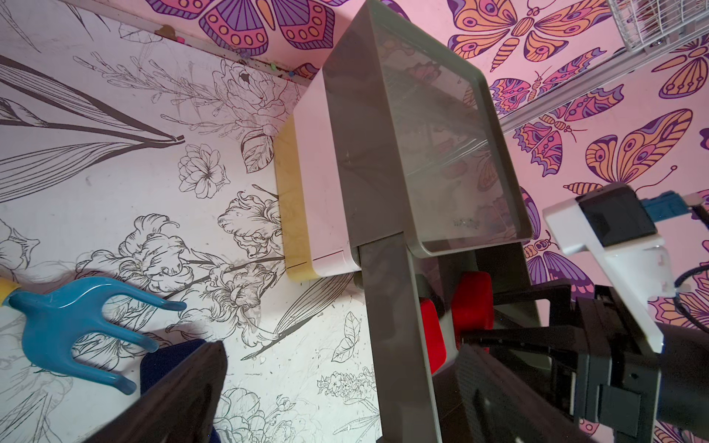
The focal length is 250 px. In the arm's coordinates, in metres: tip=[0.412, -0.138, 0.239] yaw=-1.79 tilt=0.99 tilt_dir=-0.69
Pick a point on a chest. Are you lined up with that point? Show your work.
Chest: at (330, 199)
Where the gripper would land, going straight down: (224, 334)
Offset right in the image ≈ 0.053 m
Offset up in the image ≈ 0.114 m
Image right, in the arm's axes = (cos(yaw), sin(yaw)) = (cos(-1.79), sin(-1.79)) = (-0.217, -0.976)
Image up, in the arm's axes = (-sin(yaw), cos(yaw)) = (0.976, -0.217)
Move = offset right · image right + offset up · image up = 0.053 · (-0.217, -0.976) + 0.114 · (0.976, -0.217) = (0.100, -0.076) m
Goal = tip + move = (0.412, -0.138) + (0.100, -0.076) = (0.512, -0.214) m
Length of the move = √(0.100² + (-0.076)²) = 0.126 m
Lined up (within 0.02 m)? 0.126 ≥ 0.02, so no
